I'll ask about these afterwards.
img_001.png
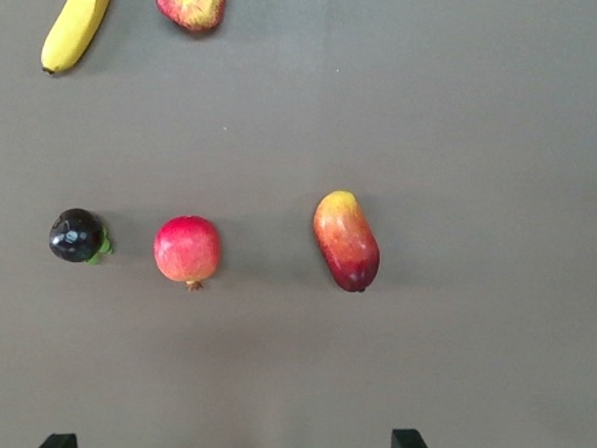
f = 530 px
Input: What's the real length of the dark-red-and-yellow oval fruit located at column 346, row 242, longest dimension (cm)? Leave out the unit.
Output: 11.9
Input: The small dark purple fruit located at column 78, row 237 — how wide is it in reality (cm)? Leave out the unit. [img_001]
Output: 6.1
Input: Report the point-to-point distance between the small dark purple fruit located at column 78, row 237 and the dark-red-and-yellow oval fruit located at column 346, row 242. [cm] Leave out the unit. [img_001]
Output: 30.4
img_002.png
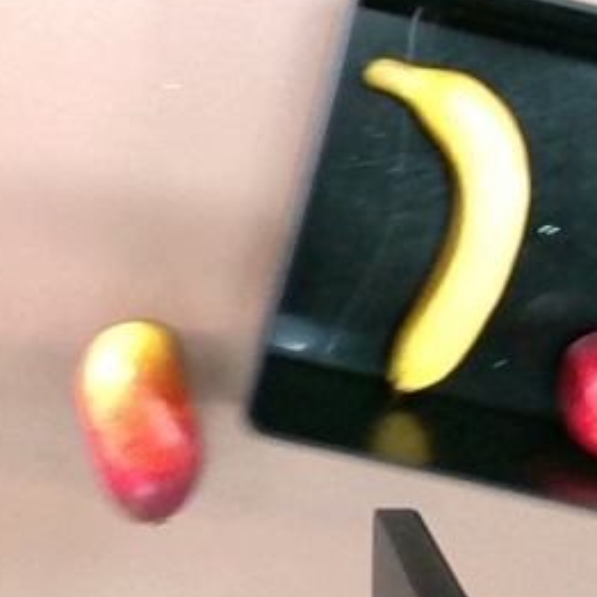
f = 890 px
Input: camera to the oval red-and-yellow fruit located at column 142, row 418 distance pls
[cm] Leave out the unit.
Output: 49.8
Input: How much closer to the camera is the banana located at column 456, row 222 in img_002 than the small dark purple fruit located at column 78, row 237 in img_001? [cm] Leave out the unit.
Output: 8.5
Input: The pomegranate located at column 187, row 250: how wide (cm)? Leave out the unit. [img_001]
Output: 7.8
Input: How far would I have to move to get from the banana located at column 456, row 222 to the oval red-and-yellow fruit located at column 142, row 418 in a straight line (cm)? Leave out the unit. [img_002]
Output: 21.4
